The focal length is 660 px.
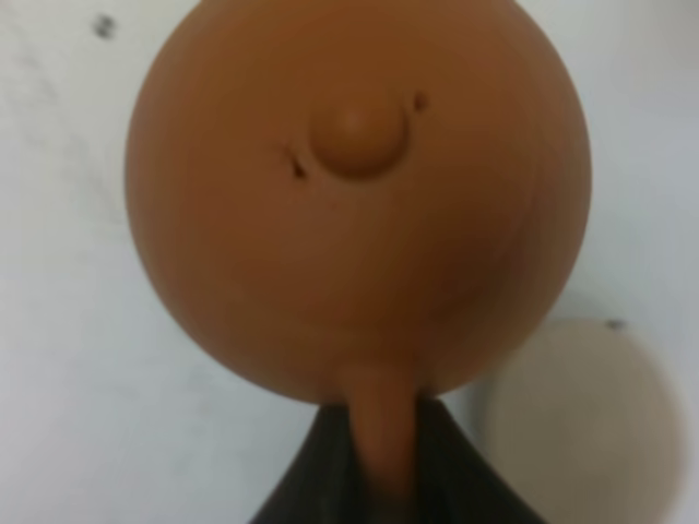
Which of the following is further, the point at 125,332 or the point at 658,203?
the point at 658,203

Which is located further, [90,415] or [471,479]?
[90,415]

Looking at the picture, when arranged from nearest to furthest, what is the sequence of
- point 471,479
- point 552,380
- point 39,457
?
point 471,479 < point 39,457 < point 552,380

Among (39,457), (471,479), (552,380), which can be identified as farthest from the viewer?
(552,380)

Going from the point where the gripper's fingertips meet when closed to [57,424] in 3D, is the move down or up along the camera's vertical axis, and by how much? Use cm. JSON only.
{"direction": "down", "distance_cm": 3.3}

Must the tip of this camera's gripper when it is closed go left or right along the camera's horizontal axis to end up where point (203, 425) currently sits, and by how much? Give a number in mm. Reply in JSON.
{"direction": "left", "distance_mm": 65}

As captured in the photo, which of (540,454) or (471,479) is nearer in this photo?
(471,479)

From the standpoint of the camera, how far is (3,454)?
25.6 centimetres

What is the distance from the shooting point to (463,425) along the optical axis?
0.308 metres

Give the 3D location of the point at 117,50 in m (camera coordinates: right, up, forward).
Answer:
(-0.101, 0.092, 0.289)

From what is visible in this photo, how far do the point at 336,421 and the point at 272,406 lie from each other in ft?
0.625

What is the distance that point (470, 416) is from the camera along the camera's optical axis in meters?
0.310

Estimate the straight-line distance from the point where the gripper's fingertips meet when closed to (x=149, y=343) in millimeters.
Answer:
180

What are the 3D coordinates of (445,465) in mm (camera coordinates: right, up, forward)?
(13, -28, 92)

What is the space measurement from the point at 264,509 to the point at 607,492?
276mm

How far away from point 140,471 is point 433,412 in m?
0.199

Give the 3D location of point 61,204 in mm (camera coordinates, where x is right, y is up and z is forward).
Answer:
(-119, 24, 275)

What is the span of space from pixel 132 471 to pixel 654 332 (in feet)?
0.885

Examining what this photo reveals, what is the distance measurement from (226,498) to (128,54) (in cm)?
19.4

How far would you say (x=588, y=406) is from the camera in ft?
1.048

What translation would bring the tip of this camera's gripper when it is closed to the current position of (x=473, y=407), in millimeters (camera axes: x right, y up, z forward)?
(54, -37, 191)

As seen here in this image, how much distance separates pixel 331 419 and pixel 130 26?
24.3cm

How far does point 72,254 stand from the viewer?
273 millimetres

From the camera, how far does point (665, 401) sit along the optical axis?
0.349 metres

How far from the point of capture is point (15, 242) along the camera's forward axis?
268 mm

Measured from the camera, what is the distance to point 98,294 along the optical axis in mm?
275

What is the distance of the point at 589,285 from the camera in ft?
1.146
